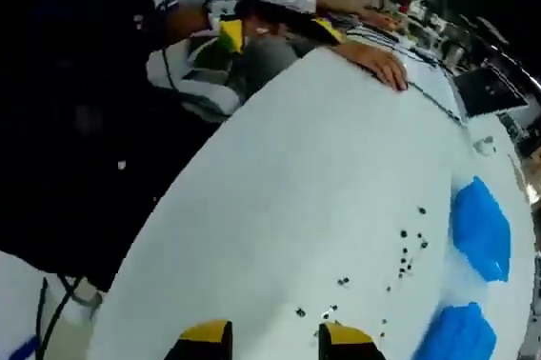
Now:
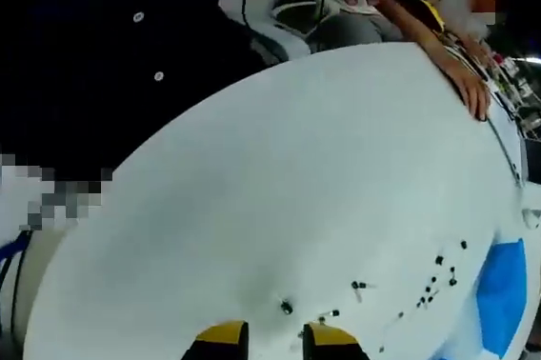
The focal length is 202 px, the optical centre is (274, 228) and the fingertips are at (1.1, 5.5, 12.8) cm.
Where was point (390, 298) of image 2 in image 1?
[372, 280]
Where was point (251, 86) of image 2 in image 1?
[210, 147]
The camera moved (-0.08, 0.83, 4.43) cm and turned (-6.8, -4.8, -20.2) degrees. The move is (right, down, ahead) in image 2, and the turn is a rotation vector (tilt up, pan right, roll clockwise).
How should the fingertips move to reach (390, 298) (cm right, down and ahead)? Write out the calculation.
In image 1: (372, 280)
Lens distortion: too large to triangulate
Depth ≈ 14.4 cm
Right of the camera ≈ 9.8 cm
Down from the camera ≈ 5.9 cm
From the fingertips = (right, down, depth) - fingertips = (9.8, 5.9, 14.4) - (1.1, 5.5, 12.8) = (8.7, 0.4, 1.6) cm
Between the fingers? no
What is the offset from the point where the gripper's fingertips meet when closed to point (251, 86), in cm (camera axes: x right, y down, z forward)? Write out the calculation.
In image 1: (210, 147)
Lens distortion: too large to triangulate
Depth ≈ 15.5 cm
Right of the camera ≈ -2.2 cm
Down from the camera ≈ -13.5 cm
From the fingertips = (right, down, depth) - fingertips = (-2.2, -13.5, 15.5) - (1.1, 5.5, 12.8) = (-3.3, -19.0, 2.7) cm
Between the fingers? no
